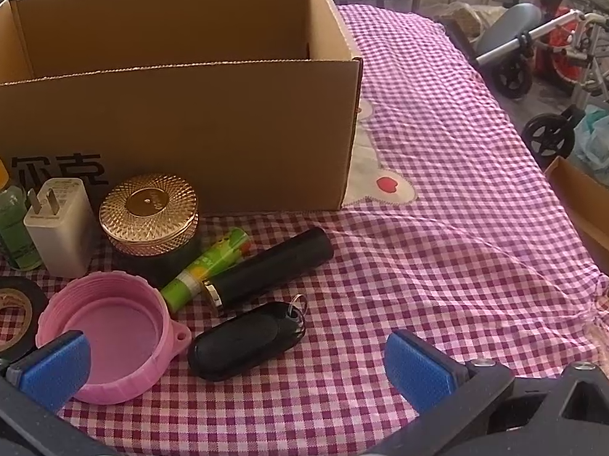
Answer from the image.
### If a robot mixed up left and right and fetched what it thought was the right one of the gold-lidded jar and the black cylinder seen at (x=274, y=267) in this image, which would it bring, the black cylinder seen at (x=274, y=267) or the gold-lidded jar?
[A] the gold-lidded jar [B] the black cylinder
A

### If you were aiming the camera, would you swing it left or right to put the black tape roll dead centre?
[A] left [B] right
A

### Sliding the pink cap seen at (x=114, y=335) toward the black tape roll? Push it right or left, as the camera sees it?
[A] right [B] left
B

### Should a centred tool travel away from or towards the left side of the frame to grab the green tube?
[A] towards [B] away from
A

### Placing a thin print of this photo face down on a lightbox and looking down through the paper, which side would the gold-lidded jar appear on: left or right?
[A] left [B] right
B

### Between the green tube and the pink cap seen at (x=114, y=335), which has the smaller pixel column number, counting from the image's left edge: the pink cap seen at (x=114, y=335) or the green tube?
[A] the green tube [B] the pink cap
B

